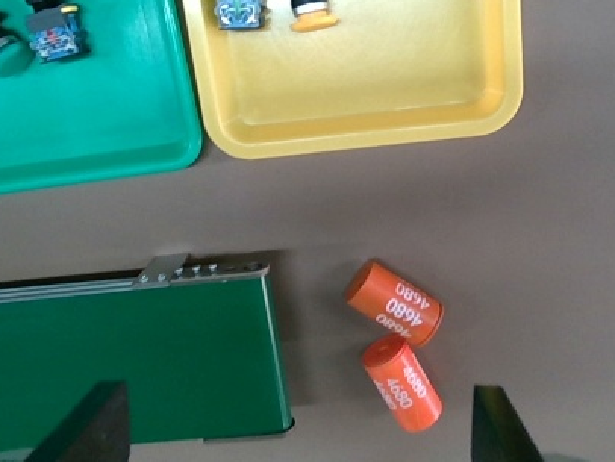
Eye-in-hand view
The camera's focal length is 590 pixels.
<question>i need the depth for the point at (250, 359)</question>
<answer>51.8 centimeters</answer>
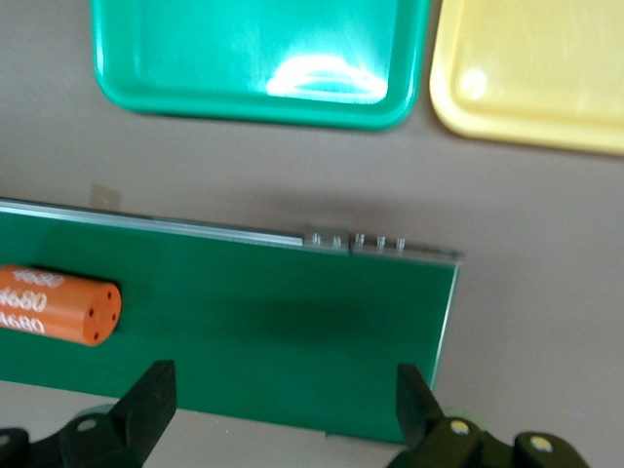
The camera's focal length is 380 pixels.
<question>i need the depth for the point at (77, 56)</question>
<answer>31.8 centimeters</answer>
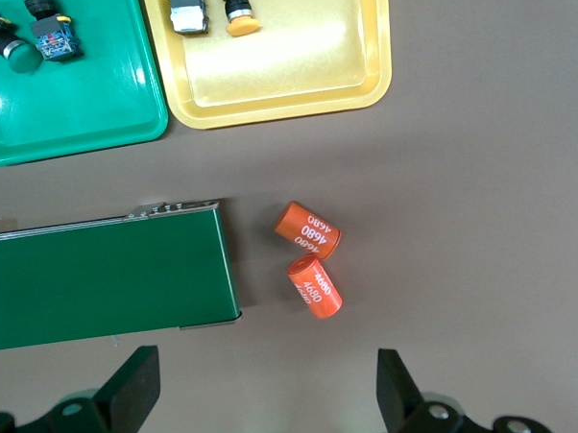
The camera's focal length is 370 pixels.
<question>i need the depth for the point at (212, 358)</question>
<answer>58.2 centimeters</answer>
